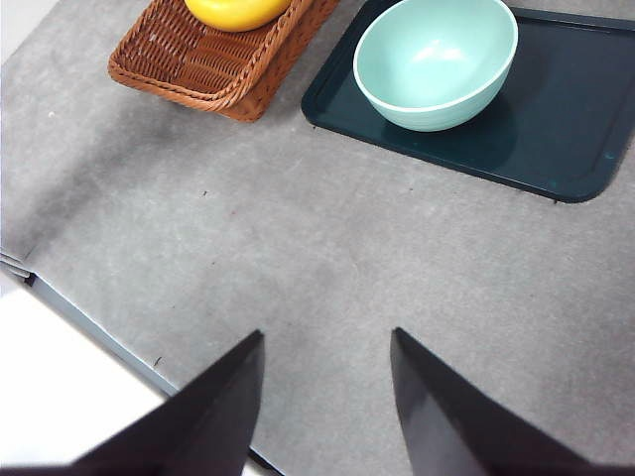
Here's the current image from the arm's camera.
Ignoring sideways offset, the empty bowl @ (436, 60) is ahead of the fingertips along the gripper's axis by 31.3 cm.
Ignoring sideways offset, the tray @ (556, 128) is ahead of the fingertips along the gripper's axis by 23.7 cm.
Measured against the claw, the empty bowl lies right.
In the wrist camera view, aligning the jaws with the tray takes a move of 17.1 cm right and 2.6 cm up.
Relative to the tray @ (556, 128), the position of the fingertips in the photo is lower.
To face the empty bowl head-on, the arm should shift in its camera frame up.
